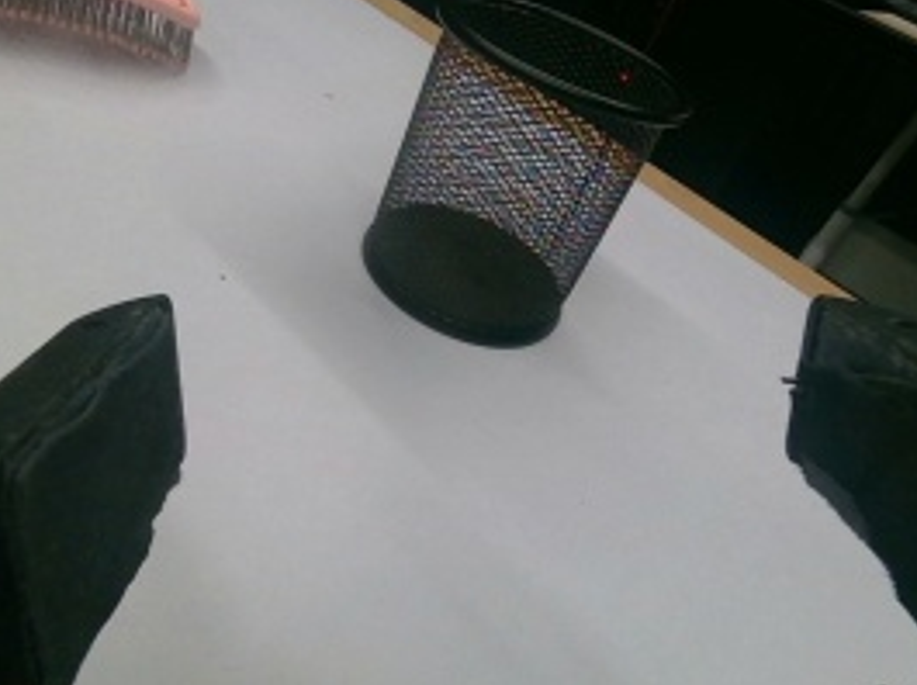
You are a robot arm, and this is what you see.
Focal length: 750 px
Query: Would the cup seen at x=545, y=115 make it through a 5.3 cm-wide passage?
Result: no
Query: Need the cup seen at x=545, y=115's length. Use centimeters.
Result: roughly 12.4 cm
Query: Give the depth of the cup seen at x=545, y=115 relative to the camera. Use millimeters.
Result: roughly 219 mm
